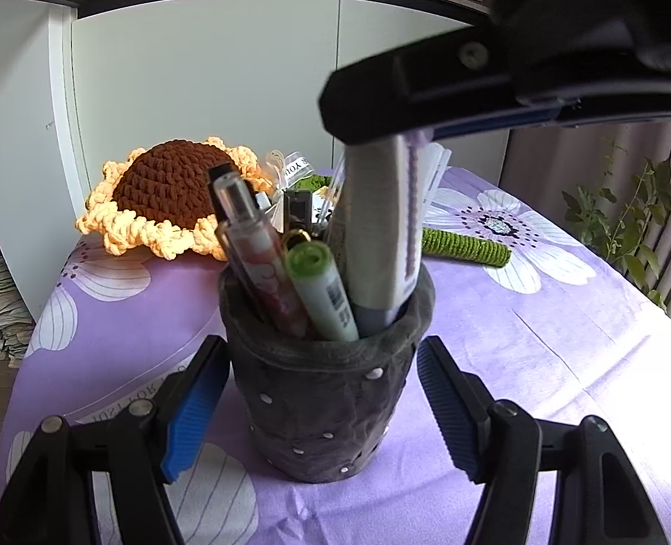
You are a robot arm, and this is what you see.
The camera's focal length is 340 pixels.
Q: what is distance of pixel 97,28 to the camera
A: Depth: 35.2 cm.
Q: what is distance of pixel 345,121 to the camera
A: Depth: 6.5 cm.
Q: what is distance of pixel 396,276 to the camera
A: Depth: 8.0 cm.
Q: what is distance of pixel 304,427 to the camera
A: Depth: 10.2 cm.
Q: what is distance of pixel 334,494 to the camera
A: Depth: 13.0 cm.
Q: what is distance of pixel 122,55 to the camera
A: Depth: 40.5 cm.
